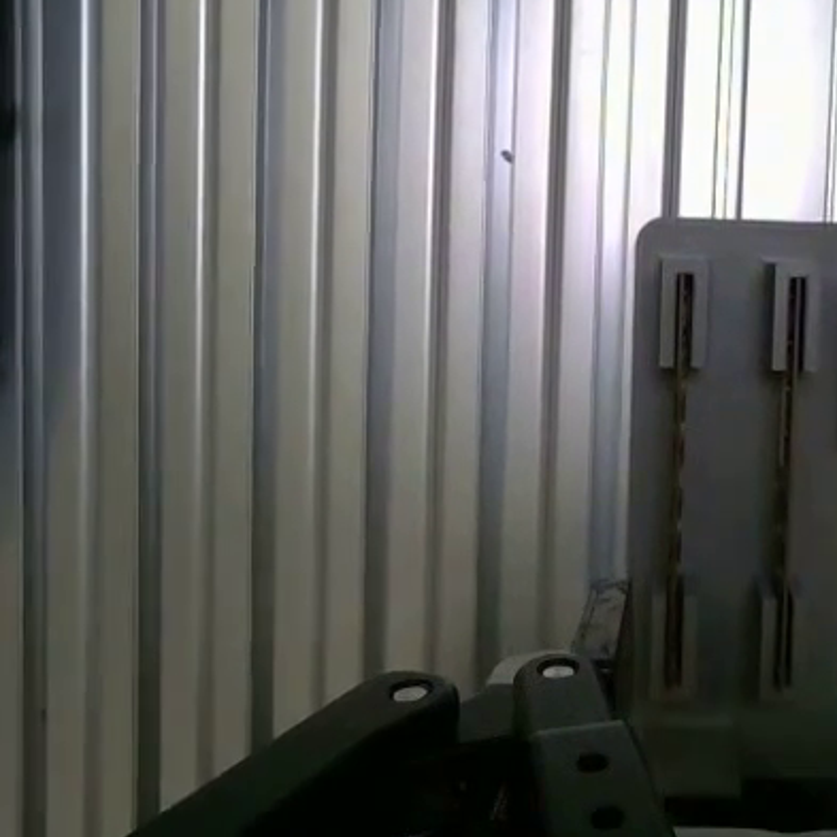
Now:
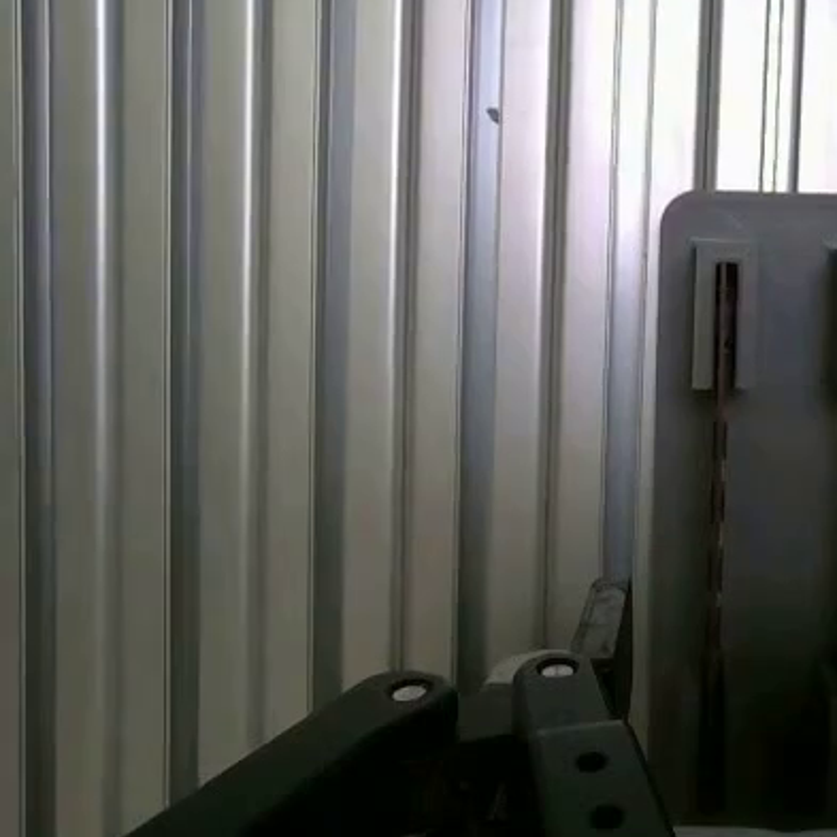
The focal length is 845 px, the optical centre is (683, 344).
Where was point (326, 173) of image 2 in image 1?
[377, 201]
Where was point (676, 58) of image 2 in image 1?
[647, 114]
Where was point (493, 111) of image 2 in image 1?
[506, 153]
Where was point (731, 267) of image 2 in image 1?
[688, 277]
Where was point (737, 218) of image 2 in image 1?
[693, 239]
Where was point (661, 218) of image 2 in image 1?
[636, 236]
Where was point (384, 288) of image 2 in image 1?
[422, 290]
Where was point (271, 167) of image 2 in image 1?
[333, 196]
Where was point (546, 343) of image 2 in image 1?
[547, 333]
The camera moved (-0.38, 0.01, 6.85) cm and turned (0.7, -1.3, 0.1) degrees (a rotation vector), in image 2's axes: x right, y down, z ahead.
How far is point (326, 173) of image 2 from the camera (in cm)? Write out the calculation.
Match in image 1: (377, 201)
Lens distortion: small
Without the rotation = (377, 201) rotated by (-0.7, 1.3, -0.1) degrees = (399, 213)
Parallax in x = 399 - 326 = 73 px
Pixels from centre = 399 - 683 = -284 px
Depth = (focal length × move right - pixels from centre × move ahead) / parallax = (845 × (-0.38) - (-284) × 6.85) / 73 = (-321.1 - (-1945.4)) / 73 = 1624.3 / 73 = 22.3 cm
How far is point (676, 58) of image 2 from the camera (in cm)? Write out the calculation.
Match in image 1: (647, 114)
Lens distortion: small
Without the rotation = (647, 114) rotated by (-0.7, 1.3, -0.1) degrees = (666, 125)
Parallax in y = 125 - 58 = 67 px
Pixels from centre = 125 - 344 = -219 px
Depth = (focal length × move down - pixels from centre × move ahead) / parallax = (845 × 0.01 - (-219) × 6.85) / 67 = (8.45 - (-1500.15)) / 67 = 1508.6 / 67 = 22.5 cm
